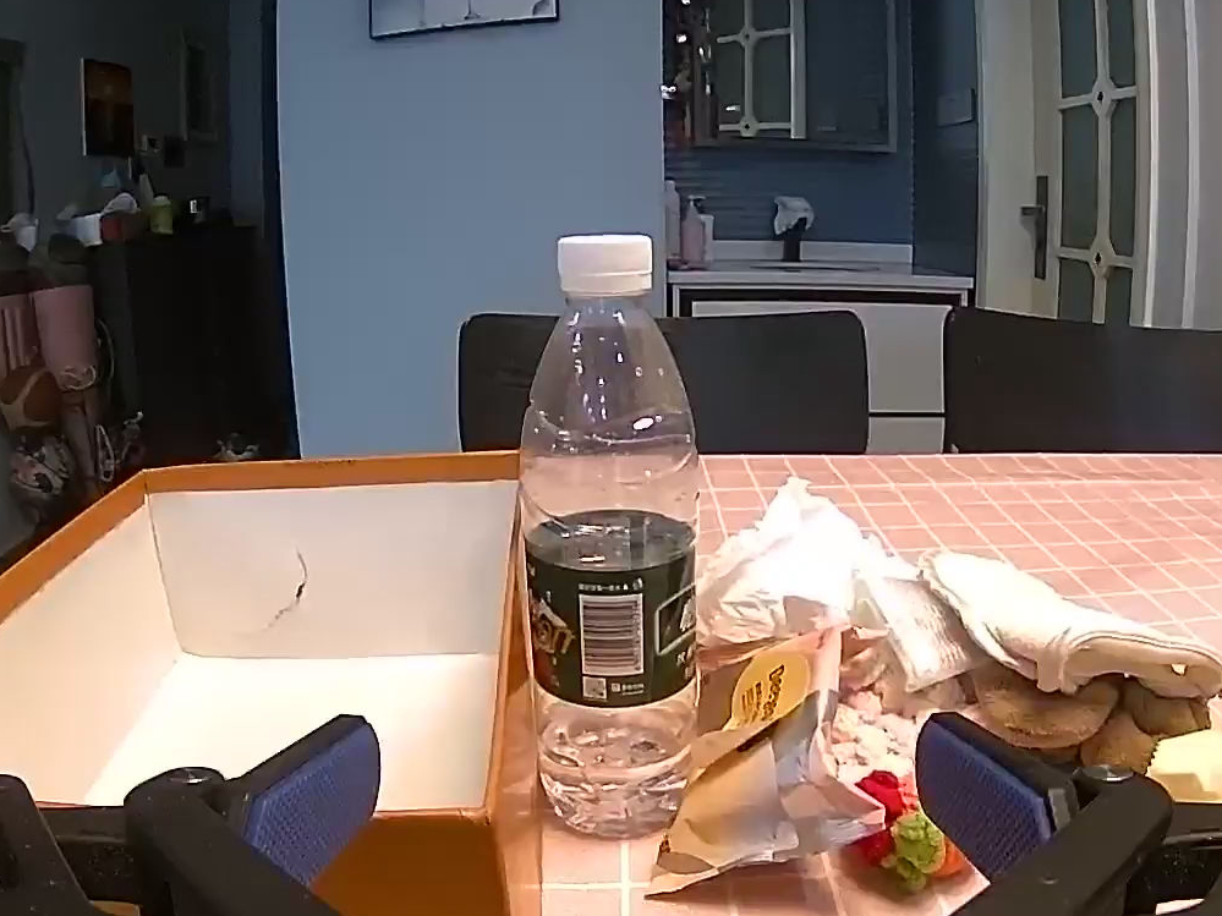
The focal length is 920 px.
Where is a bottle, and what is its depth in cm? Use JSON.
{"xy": [612, 471], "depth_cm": 29.5}
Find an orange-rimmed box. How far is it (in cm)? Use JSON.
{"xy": [211, 609], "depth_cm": 44.7}
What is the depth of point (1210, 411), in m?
0.88
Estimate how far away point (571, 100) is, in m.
1.89
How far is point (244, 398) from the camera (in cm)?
340.6
